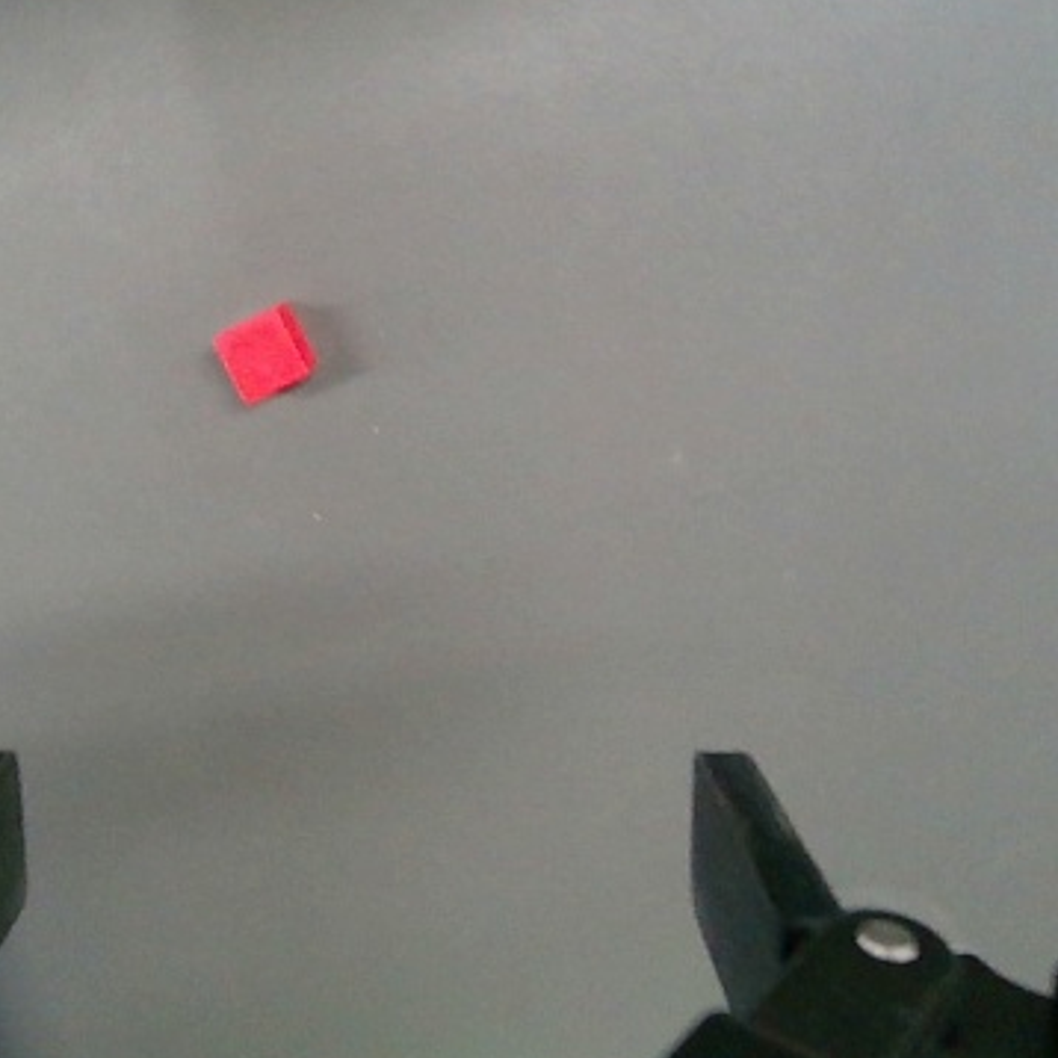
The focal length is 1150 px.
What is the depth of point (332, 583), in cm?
60.9
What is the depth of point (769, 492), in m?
0.594
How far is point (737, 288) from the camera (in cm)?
57.9
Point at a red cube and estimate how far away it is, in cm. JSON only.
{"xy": [267, 356], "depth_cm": 58.1}
